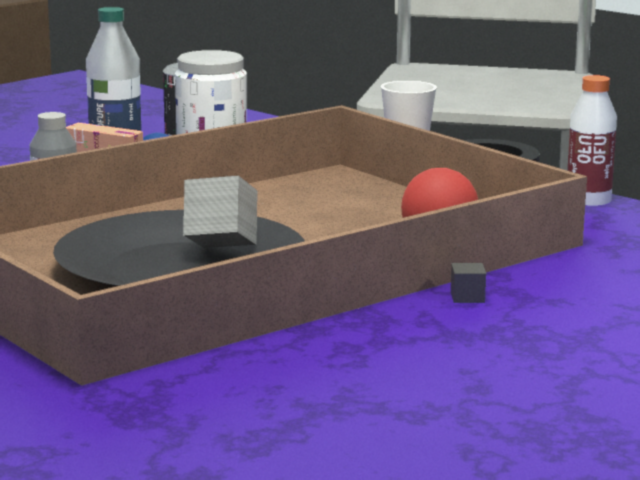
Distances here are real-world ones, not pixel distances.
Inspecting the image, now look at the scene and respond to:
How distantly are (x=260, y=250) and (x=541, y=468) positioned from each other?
51.2 cm

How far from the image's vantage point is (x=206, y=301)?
132.6cm

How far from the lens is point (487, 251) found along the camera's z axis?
1.532m

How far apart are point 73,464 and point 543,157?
3.369 metres

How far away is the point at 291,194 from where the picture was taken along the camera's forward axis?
178.3 centimetres

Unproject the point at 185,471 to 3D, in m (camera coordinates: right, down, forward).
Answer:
(-0.097, 0.167, 1.120)

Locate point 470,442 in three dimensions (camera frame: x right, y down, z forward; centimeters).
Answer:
(11.4, 15.3, 116.9)

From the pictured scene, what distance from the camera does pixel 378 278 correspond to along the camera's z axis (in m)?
1.447

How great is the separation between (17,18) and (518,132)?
2023 millimetres

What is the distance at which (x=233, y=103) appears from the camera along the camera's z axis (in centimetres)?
183.4

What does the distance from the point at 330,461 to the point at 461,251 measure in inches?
16.59

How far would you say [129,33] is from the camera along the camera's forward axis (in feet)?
20.109

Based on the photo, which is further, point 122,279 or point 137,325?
point 122,279

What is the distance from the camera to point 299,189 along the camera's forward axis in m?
1.803

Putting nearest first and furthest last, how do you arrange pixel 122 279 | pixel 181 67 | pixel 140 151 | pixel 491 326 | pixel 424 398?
pixel 424 398, pixel 491 326, pixel 122 279, pixel 140 151, pixel 181 67

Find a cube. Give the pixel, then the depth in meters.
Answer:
[468,282], 1.449 meters

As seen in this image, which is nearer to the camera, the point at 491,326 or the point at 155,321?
the point at 155,321

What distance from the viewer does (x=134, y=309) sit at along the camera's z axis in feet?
4.200
